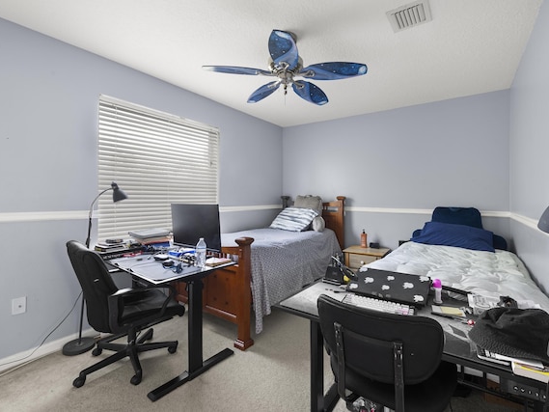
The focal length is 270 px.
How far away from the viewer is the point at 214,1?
1.76 meters

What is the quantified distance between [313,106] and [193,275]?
2807 millimetres

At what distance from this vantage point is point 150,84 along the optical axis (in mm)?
2888

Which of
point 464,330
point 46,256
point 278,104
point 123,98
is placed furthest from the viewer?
point 278,104

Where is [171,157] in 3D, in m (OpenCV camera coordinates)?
(-1.20, -0.56, 3.17)

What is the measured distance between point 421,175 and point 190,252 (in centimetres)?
308

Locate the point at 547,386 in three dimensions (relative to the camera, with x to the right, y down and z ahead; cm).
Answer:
(79, 52, 74)

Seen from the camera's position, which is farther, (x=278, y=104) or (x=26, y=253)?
(x=278, y=104)

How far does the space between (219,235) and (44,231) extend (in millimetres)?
1408

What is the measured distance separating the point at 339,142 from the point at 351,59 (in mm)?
1850

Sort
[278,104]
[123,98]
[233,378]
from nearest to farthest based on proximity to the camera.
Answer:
[233,378]
[123,98]
[278,104]

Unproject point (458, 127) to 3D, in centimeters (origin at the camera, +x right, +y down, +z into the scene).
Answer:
(235, -99, 327)

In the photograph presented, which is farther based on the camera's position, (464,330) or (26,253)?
(26,253)

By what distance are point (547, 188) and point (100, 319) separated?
2.96 metres

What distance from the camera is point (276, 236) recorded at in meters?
3.37

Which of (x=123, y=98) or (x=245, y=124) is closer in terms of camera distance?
(x=123, y=98)

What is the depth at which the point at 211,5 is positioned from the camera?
1799 mm

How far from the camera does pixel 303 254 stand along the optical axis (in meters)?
3.16

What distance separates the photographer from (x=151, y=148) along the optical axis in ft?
9.78

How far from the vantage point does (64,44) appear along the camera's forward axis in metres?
2.31

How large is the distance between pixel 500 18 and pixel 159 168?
3267mm

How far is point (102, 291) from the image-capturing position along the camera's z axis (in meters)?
1.72

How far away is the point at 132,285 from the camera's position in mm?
2721
